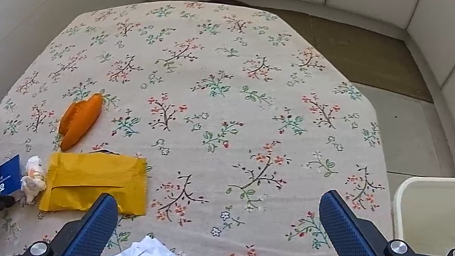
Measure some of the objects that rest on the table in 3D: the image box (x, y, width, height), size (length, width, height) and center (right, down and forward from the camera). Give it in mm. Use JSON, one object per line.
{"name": "orange plastic object", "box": [59, 93, 44, 58], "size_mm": [82, 41, 21], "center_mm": [-188, -9, 279]}

